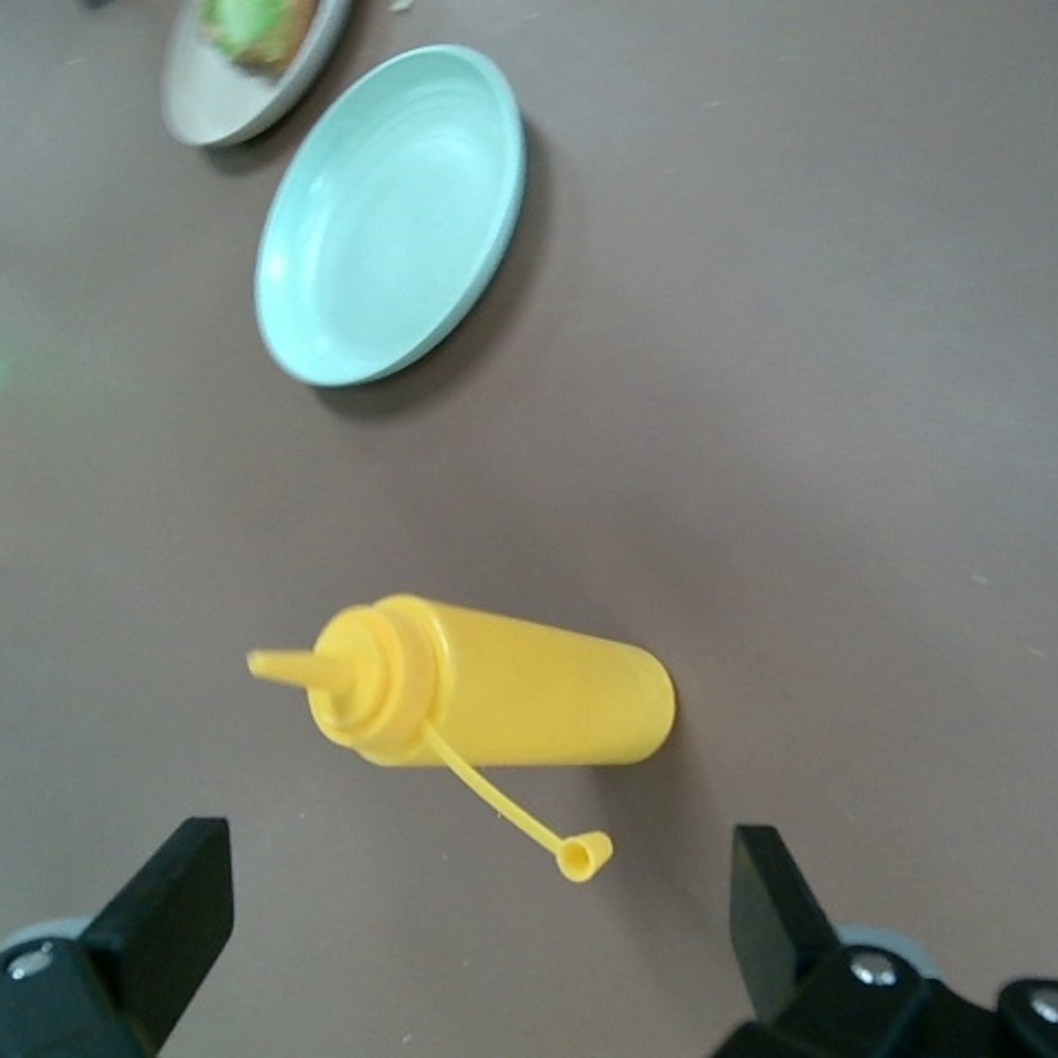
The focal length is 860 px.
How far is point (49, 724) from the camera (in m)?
0.606
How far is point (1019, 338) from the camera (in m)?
0.292
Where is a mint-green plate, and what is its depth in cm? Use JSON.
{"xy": [395, 208], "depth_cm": 49.4}
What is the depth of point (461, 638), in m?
0.237
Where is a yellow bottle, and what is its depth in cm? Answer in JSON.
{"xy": [415, 682], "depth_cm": 22.2}
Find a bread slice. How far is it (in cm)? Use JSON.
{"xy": [258, 34], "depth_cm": 57.3}
